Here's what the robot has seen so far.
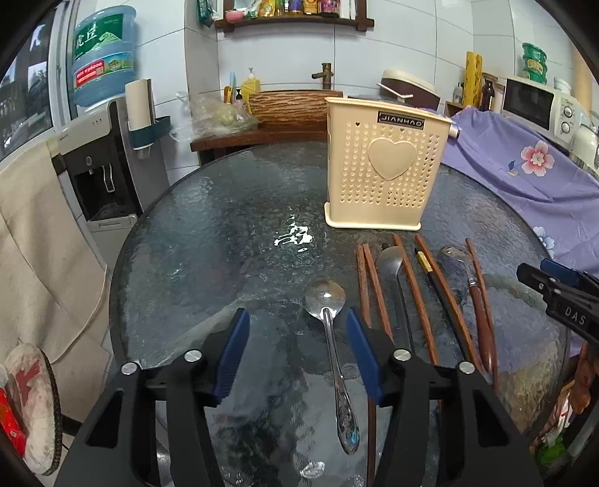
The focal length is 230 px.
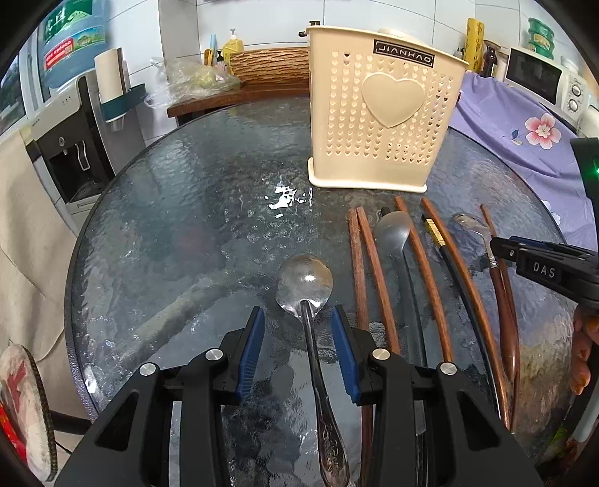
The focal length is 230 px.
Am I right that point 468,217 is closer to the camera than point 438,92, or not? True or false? False
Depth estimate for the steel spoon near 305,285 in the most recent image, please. Around 14.0 cm
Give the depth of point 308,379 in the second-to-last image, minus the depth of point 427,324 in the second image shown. 2.2 cm
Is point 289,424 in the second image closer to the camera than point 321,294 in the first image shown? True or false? True
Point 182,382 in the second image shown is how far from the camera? Around 6.1 cm
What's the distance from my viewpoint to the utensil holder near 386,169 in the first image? Around 23.3 cm
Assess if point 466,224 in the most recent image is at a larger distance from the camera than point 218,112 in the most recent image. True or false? False
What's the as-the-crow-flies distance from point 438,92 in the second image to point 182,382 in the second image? Around 25.5 cm
